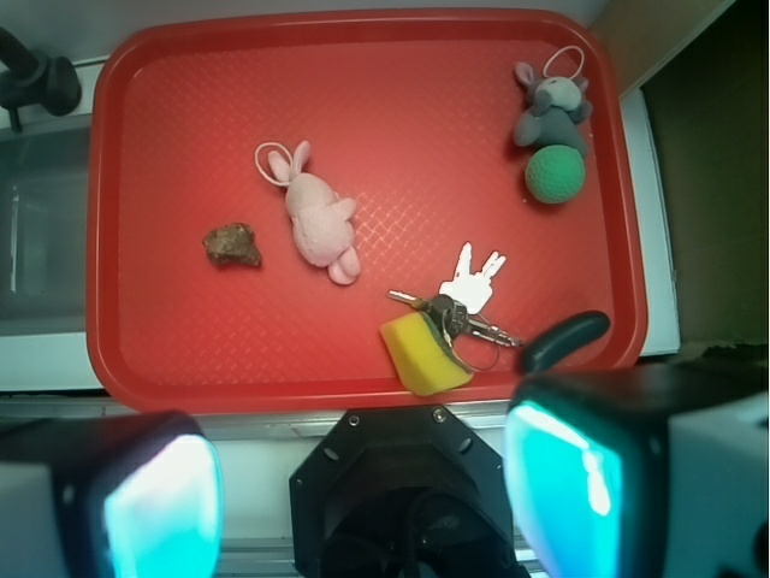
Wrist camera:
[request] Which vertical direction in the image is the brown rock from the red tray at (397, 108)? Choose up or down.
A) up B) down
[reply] B
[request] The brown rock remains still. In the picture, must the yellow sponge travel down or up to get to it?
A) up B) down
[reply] A
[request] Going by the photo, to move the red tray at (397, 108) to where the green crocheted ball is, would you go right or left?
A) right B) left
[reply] A
